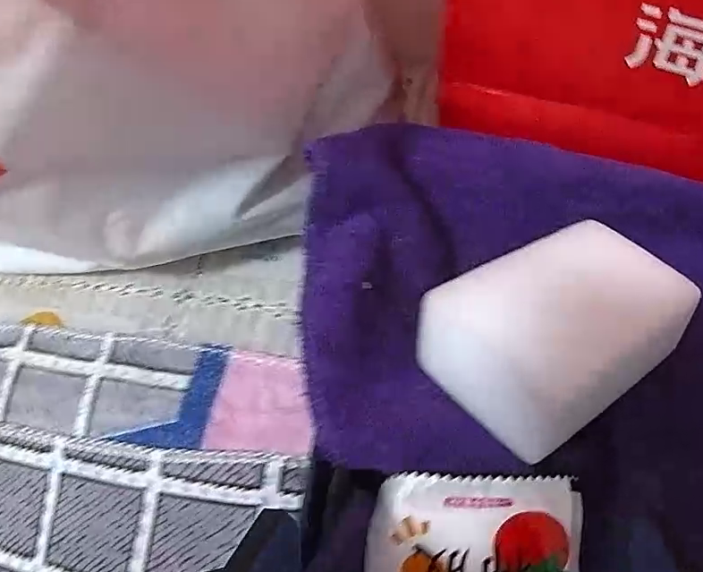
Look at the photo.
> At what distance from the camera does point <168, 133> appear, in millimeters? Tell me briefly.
The camera is separated from point <168, 133> by 156 millimeters.
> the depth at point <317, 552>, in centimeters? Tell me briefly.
Point <317, 552> lies at roughly 12.6 centimeters from the camera.
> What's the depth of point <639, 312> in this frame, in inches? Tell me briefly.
The camera sees point <639, 312> at a depth of 5.8 inches.
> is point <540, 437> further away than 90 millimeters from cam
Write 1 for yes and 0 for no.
1
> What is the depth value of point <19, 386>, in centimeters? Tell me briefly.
Point <19, 386> lies at roughly 19.2 centimeters from the camera.
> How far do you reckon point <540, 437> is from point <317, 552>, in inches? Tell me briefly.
The direct distance between point <540, 437> and point <317, 552> works out to 2.6 inches.
